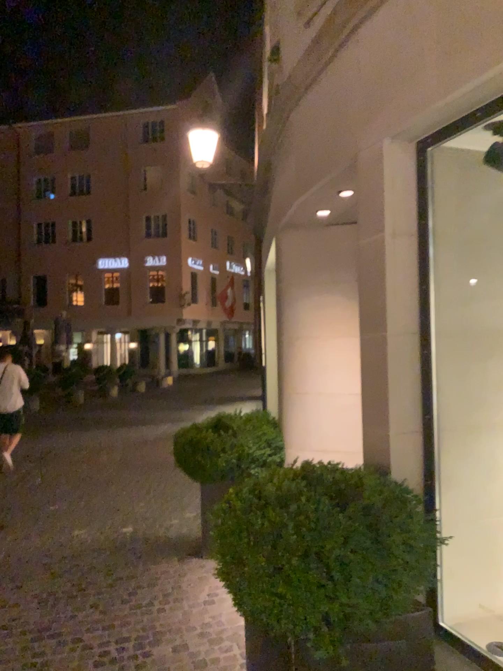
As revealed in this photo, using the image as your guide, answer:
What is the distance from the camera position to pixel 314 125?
330cm

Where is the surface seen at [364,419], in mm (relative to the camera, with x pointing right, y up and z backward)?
(524, -420, -2592)

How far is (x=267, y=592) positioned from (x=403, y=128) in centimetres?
198

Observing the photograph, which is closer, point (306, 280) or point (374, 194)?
point (374, 194)

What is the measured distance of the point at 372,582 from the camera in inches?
81.8

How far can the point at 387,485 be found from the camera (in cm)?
232

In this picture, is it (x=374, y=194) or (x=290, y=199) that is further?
(x=290, y=199)

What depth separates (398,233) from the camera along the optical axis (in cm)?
266

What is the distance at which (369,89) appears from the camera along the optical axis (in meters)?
2.66

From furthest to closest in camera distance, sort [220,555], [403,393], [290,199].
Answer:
[290,199]
[403,393]
[220,555]

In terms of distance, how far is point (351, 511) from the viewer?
213 centimetres

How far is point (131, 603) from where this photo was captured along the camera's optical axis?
376 cm

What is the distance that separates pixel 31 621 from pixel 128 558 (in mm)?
1071

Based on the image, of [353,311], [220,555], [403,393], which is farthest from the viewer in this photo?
[353,311]

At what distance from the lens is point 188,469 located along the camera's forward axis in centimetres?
461

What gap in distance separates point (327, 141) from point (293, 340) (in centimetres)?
186

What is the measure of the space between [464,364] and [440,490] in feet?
2.06

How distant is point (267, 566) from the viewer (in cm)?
210

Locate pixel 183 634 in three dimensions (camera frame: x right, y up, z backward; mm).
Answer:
(-399, -1820, -3346)

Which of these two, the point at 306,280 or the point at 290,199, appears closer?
the point at 290,199

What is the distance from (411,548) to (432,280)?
1.24 m

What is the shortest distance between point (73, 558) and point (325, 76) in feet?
13.1

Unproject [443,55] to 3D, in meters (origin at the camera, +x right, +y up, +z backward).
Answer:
(0.74, 1.06, -2.18)
